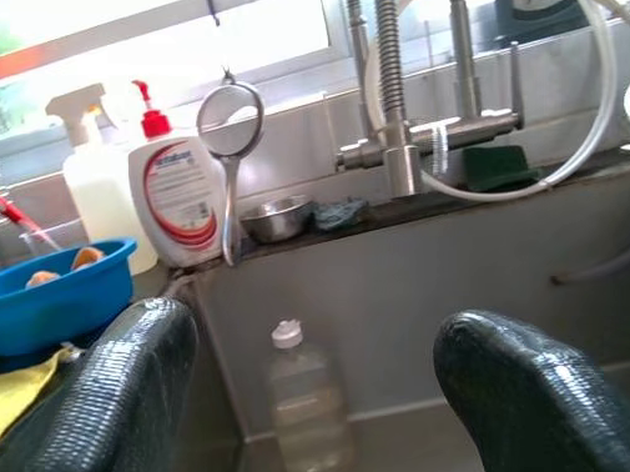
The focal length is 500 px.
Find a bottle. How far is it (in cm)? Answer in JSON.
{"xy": [307, 407], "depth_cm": 50.5}
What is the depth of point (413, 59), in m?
0.513
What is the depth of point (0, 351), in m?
0.384
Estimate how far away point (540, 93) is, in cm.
50.7
